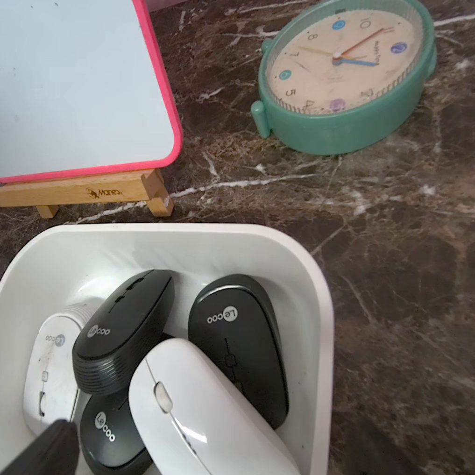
**Is the gripper lined up with the end black mouse at (123, 330) to within 5 centimeters? Return JSON.**
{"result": false}

**How close are the fingertips to the white storage box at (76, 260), distance-wise? Give it in centimetres. Roughly is fine. Return JSON.**
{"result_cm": 21}

**In the tool frame, what's the up/down move from the current aim to the smooth white mouse at (223, 461)? Give it in centimetres. Roughly is fine. Return JSON. Use signs: + is up.**
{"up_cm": -6}

